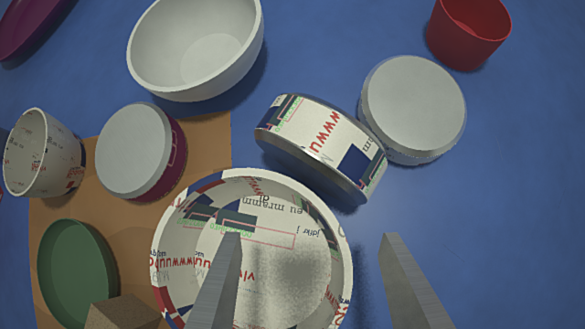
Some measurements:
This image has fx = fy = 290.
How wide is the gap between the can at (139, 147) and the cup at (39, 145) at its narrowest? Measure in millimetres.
36mm
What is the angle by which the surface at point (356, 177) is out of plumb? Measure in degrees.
47 degrees
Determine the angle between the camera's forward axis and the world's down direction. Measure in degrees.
14 degrees
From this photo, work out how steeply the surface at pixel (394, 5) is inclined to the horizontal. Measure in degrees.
0 degrees
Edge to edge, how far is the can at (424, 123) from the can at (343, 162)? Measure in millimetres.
14mm
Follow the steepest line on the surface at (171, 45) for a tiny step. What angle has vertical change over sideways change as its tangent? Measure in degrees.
50 degrees
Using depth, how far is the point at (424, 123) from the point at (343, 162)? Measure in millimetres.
87mm
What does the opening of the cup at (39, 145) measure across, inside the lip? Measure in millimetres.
84mm
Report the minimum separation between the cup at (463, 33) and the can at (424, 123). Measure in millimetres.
27mm
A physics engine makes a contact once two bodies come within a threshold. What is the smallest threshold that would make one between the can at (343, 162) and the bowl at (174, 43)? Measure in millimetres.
40mm
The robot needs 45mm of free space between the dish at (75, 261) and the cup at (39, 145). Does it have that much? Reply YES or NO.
NO
